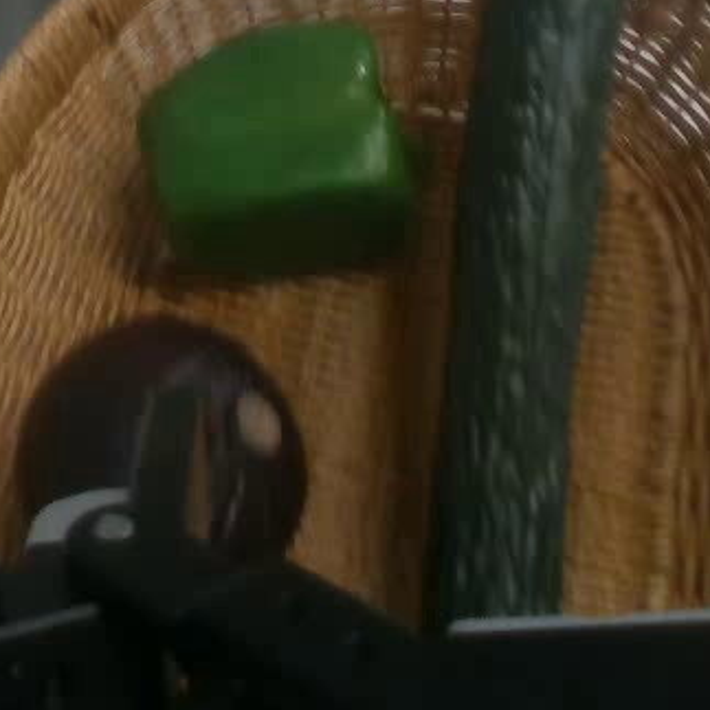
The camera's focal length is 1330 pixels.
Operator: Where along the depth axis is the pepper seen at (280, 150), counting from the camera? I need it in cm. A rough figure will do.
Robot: It's roughly 39 centimeters from the lens.
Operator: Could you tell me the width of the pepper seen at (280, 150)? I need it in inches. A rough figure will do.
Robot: Close to 3 inches.
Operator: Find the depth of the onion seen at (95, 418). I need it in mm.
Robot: It's roughly 353 millimeters from the lens.
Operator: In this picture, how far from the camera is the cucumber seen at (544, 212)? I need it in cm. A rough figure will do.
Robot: Looks like 35 centimeters.
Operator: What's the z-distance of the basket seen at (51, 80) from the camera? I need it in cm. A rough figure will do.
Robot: About 42 centimeters.
